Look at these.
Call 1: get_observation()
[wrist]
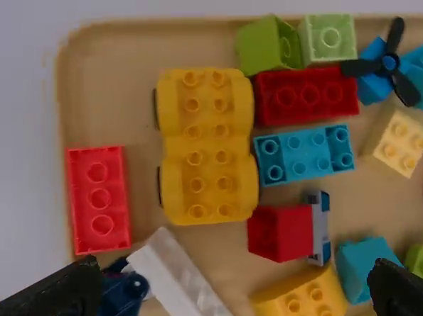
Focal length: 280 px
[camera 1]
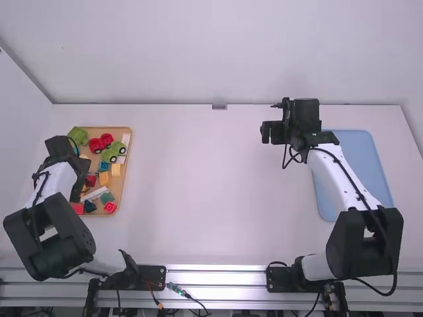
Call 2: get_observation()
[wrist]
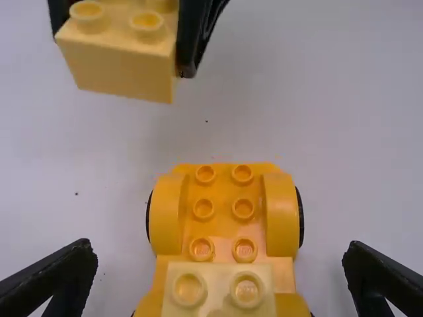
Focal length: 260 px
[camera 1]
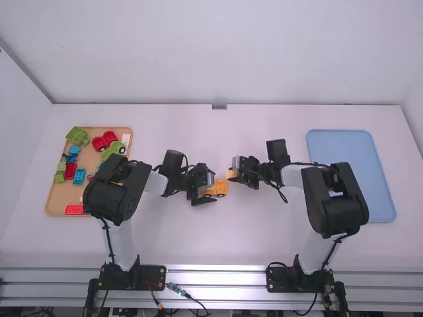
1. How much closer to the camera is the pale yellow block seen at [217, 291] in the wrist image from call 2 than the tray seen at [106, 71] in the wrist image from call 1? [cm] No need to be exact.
11cm.
